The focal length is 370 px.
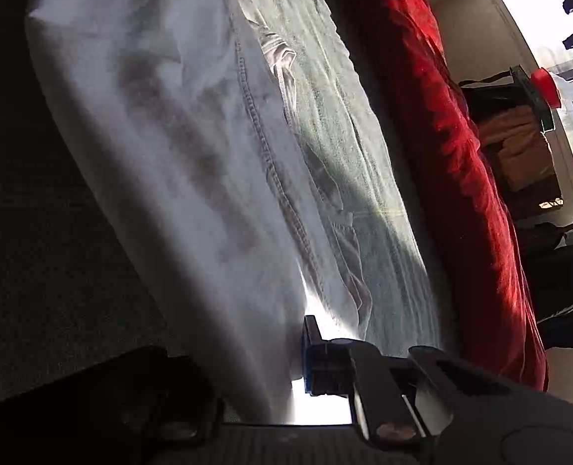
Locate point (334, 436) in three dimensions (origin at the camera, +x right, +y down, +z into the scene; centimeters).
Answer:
(0.9, 3.7, 5.9)

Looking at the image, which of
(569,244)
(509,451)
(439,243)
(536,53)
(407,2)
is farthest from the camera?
(536,53)

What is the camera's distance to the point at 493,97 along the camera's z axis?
1.417 meters

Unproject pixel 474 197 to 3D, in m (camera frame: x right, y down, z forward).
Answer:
(0.280, -0.052, 0.502)

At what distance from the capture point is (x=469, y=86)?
4.943ft

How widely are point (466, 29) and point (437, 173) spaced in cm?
210.2

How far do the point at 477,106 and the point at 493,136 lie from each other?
0.522 feet

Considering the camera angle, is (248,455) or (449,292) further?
(449,292)

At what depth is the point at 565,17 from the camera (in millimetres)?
1554

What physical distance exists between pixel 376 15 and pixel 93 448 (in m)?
0.646

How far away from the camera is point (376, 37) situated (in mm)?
523

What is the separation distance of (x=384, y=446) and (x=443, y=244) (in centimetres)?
49.2

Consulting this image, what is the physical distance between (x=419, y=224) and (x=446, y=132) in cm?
15.5

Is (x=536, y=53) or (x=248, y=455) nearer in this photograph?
(x=248, y=455)

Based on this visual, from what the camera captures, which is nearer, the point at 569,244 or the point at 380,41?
the point at 380,41

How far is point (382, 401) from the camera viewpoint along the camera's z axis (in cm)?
6.7

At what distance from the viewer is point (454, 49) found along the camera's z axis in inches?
77.61

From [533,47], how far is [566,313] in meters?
1.686

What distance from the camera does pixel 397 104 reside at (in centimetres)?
51.5

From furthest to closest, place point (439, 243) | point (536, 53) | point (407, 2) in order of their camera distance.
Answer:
1. point (536, 53)
2. point (407, 2)
3. point (439, 243)

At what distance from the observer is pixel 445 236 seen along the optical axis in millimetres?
498

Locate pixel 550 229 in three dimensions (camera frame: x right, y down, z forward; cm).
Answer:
(130.3, -1.9, 149.3)

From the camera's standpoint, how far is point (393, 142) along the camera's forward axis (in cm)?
50.7
